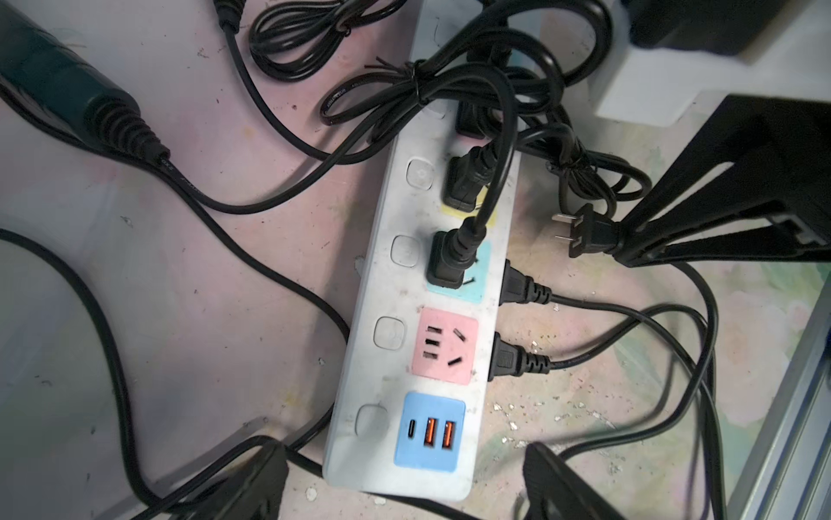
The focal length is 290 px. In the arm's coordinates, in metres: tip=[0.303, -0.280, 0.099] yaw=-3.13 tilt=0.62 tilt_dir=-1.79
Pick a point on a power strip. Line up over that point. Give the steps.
Power strip: at (419, 306)
Spot straight below the gripper: (390, 402)
Error right in the picture ≈ 0.015 m
Error up in the picture ≈ 0.044 m
Picture right, in the arm's axes = (cos(yaw), sin(yaw)) = (cos(-3.13), sin(-3.13)) = (-1.000, -0.012)
Picture up, in the arm's axes = (-sin(yaw), cos(yaw)) = (0.012, -1.000)
Move = error right * picture right + error up * picture up = 0.015 * (-1.000, -0.012) + 0.044 * (0.012, -1.000) = (-0.014, -0.044) m
New position = tip + move = (0.303, -0.280) + (-0.014, -0.044) = (0.289, -0.324) m
Distance to move = sqrt((-0.014)^2 + (-0.044)^2) = 0.046 m
Lined up before the move (within 0.02 m)? 0.046 >= 0.02, so no
